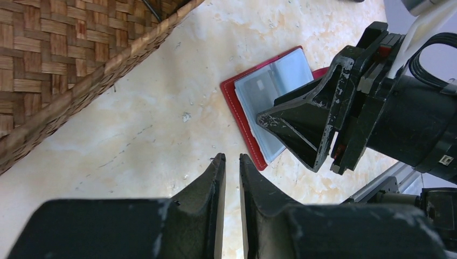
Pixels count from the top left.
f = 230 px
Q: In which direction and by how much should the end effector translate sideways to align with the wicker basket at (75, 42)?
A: left 10.9 centimeters
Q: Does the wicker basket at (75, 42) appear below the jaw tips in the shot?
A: no
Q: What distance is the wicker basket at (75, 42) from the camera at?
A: about 15.9 centimeters
